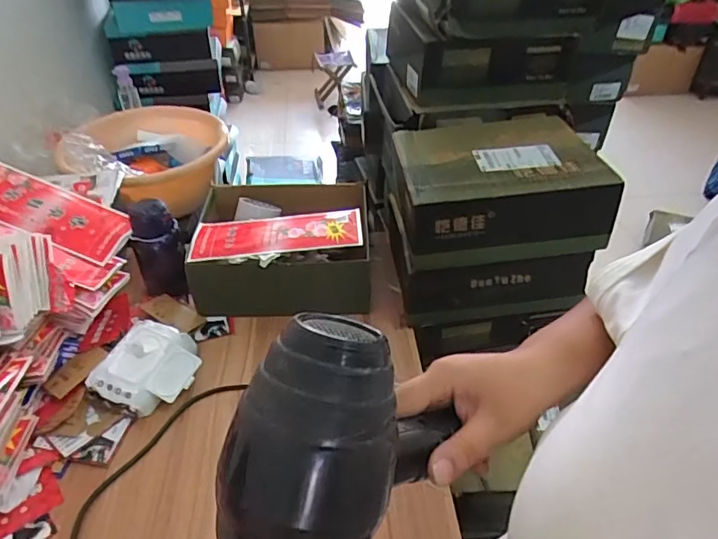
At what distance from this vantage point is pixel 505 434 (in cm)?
31.9

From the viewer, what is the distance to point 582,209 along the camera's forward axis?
0.817m

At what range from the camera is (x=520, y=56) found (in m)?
1.014

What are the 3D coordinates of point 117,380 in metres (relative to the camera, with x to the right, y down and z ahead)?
(-0.366, 0.169, 0.791)

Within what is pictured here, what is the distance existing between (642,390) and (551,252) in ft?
2.102

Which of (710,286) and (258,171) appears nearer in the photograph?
(710,286)

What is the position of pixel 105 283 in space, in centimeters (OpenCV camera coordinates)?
(-42.9, 2.3, 88.1)

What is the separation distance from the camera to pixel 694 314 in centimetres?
25.3

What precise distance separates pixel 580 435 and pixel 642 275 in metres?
0.164

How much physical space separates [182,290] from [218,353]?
190 mm

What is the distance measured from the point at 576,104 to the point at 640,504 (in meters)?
1.269

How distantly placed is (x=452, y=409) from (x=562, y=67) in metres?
0.923

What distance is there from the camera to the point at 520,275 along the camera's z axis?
0.886m

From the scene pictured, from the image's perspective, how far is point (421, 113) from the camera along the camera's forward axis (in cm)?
101.8

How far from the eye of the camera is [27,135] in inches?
55.49

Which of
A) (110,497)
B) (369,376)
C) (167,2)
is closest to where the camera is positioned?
(369,376)

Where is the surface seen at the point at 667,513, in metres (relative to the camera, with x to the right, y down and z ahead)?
(0.121, 0.096, 0.205)

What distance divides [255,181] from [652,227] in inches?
67.61

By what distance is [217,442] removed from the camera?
75.2 centimetres

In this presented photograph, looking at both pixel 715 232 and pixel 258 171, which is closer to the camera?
pixel 715 232

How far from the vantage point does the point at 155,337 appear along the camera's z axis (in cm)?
84.4

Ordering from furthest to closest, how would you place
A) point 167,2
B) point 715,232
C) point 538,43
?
1. point 167,2
2. point 538,43
3. point 715,232

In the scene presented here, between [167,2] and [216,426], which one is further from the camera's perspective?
[167,2]
